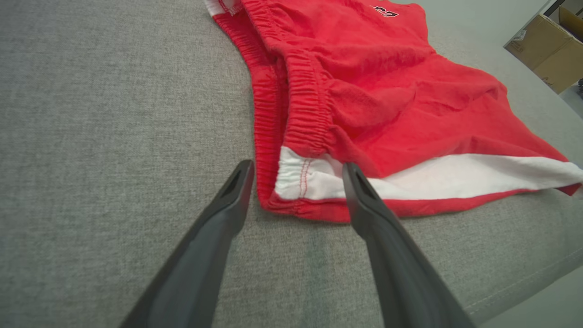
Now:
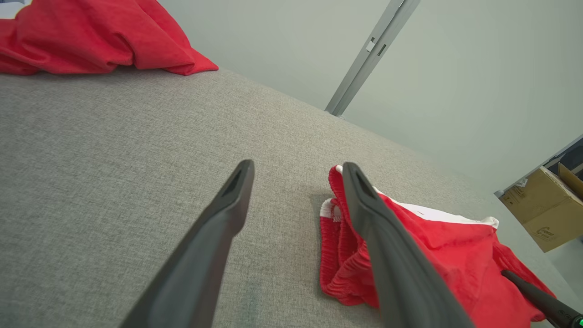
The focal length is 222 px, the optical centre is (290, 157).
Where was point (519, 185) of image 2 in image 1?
[517, 39]
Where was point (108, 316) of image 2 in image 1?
[54, 185]
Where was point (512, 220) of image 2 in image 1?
[515, 59]
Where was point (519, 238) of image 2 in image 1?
[524, 72]
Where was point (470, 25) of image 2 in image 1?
out of view
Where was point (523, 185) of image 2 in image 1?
[521, 38]
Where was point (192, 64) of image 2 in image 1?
out of view
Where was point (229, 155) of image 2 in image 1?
[168, 12]
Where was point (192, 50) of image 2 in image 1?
out of view
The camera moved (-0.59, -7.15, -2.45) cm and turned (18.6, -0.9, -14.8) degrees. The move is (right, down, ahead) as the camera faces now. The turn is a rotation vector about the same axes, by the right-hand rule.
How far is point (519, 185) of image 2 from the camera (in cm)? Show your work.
Match in image 1: (517, 39)
Lens distortion: too large to triangulate
Depth ≈ 96.8 cm
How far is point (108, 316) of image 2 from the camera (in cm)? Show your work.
Match in image 1: (54, 185)
Lens distortion: too large to triangulate
Depth ≈ 11.3 cm
